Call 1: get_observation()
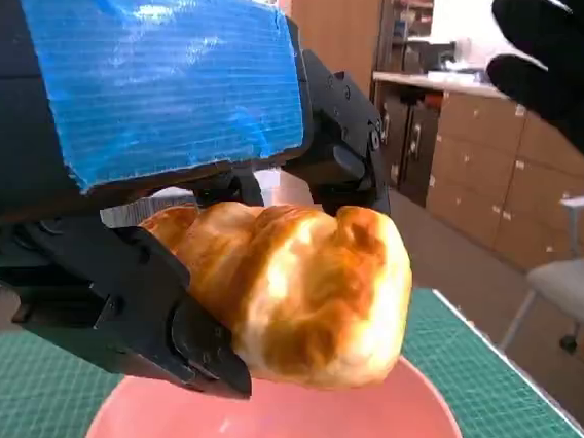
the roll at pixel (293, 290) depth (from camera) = 0.12 metres
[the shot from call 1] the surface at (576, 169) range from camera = 1.77 metres
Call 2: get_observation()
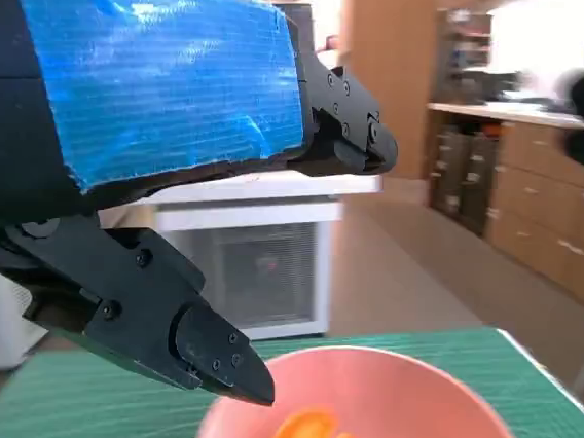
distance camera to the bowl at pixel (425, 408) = 0.31 metres
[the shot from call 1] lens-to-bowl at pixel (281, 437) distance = 0.30 metres
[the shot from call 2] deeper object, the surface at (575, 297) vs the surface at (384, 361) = The surface at (575, 297)
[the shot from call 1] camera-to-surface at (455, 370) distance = 0.39 metres
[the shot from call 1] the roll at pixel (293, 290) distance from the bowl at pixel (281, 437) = 0.23 metres
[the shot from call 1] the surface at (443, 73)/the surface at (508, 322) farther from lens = The surface at (443, 73)
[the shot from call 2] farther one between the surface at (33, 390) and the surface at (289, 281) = The surface at (289, 281)
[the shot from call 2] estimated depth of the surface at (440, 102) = 3.57 metres
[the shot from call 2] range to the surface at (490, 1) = 2.85 metres
